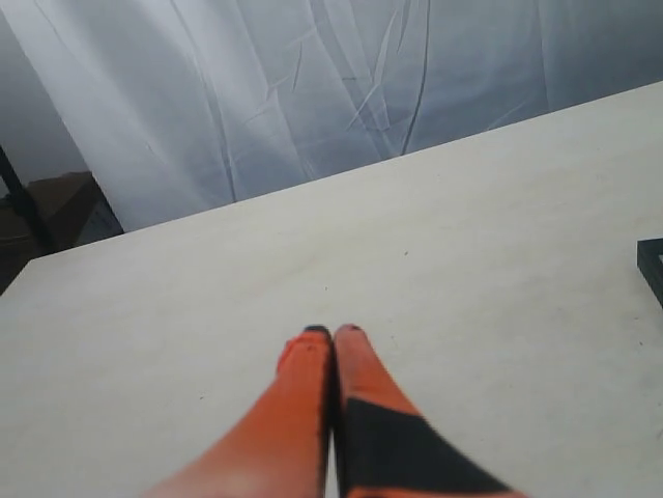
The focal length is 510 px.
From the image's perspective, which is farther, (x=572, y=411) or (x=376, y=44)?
(x=376, y=44)

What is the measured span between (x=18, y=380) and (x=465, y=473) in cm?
54.0

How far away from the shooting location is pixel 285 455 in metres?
0.067

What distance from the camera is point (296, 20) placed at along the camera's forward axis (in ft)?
2.447

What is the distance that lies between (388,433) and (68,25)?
0.788 metres

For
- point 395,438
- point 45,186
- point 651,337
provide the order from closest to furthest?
1. point 395,438
2. point 651,337
3. point 45,186

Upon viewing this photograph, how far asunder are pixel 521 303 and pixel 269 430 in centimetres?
36.3

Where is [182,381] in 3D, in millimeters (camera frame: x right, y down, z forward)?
(-122, 129, 426)

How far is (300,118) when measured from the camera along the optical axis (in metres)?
0.816

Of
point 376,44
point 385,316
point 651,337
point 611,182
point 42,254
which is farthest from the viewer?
point 42,254

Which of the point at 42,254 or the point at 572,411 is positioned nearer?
the point at 572,411

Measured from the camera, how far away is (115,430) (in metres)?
0.398

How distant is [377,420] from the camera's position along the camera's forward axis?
78 mm

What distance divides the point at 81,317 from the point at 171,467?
0.879 ft

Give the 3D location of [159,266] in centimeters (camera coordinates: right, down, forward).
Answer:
(-20.6, 4.8, 61.6)

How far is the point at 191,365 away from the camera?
17.35 inches

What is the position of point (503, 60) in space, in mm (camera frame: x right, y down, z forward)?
(270, -256, 796)

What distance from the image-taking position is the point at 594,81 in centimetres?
82.3

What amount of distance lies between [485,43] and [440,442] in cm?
80.3

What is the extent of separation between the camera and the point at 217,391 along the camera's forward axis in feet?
1.329

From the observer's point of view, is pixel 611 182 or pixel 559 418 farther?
pixel 611 182

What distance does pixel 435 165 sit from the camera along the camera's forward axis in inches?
25.88

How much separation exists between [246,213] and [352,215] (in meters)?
0.164
